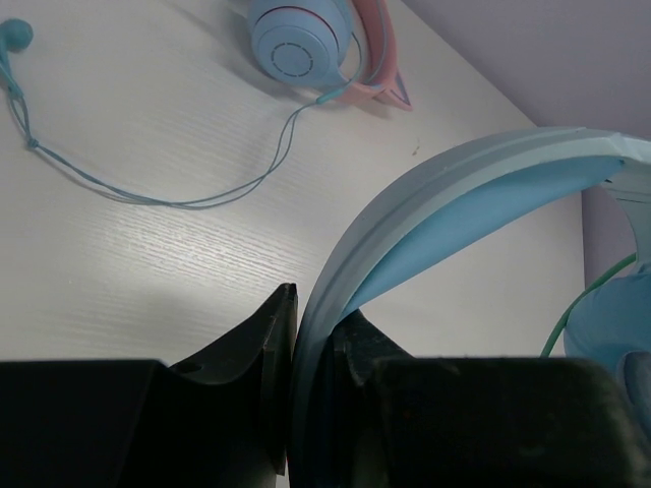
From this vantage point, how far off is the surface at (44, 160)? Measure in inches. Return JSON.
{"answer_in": 9.3}
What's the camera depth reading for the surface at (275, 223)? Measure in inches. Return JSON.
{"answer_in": 12.9}
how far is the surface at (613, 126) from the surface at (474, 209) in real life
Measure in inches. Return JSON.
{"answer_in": 28.1}
